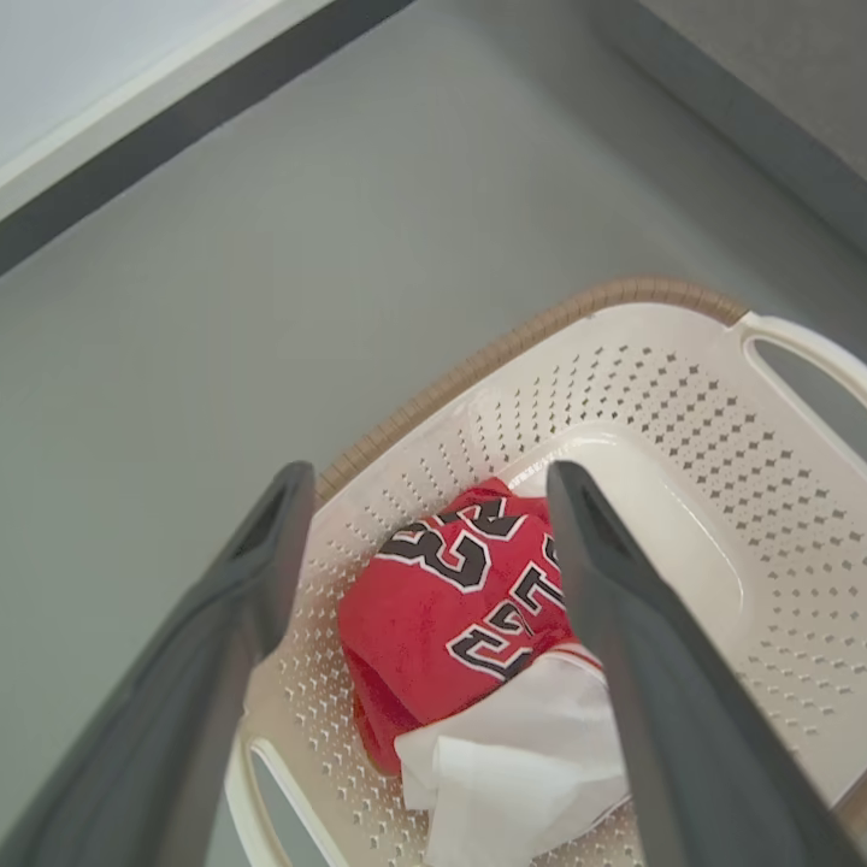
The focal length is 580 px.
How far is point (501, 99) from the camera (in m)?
0.476
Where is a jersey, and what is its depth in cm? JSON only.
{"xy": [452, 612], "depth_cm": 32.5}
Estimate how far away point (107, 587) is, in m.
0.396
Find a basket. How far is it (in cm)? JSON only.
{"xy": [815, 561], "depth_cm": 31.5}
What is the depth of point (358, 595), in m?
0.330
